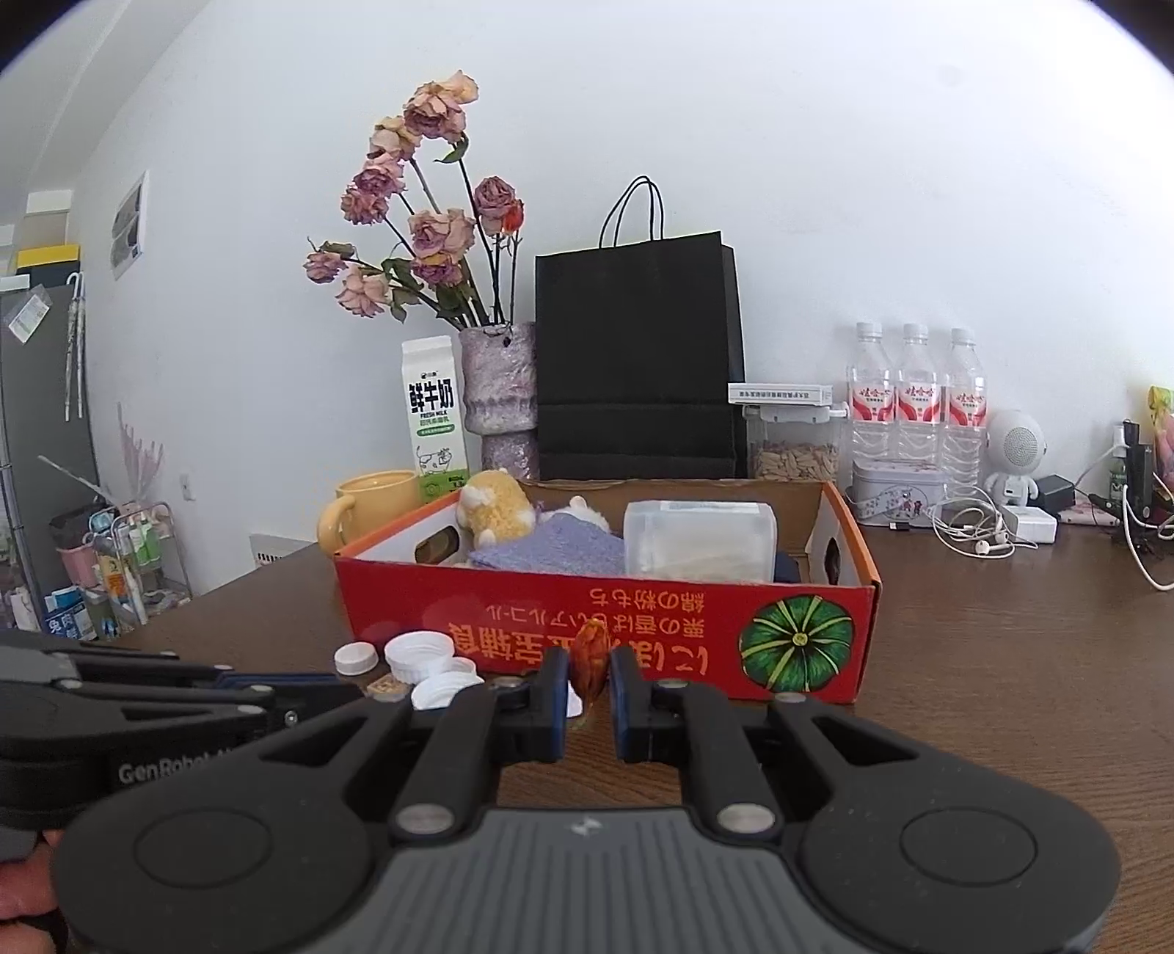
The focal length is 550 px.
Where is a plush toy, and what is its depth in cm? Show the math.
Position in the image: (495, 511)
Edges: (463, 527), (523, 491)
Apparent size = sqrt((523 - 463)^2 + (527 - 491)^2) = 70 px
Real size ≈ 6.1 cm
Distance = focal length * real size / apparent size = 550 * 6.1 / 70 = 47.9 cm
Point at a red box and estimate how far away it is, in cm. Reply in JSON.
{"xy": [739, 637], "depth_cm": 26.6}
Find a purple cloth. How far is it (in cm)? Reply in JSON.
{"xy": [564, 544], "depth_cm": 41.6}
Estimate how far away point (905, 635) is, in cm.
32.2
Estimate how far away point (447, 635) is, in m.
0.323
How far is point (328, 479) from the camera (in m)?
1.070
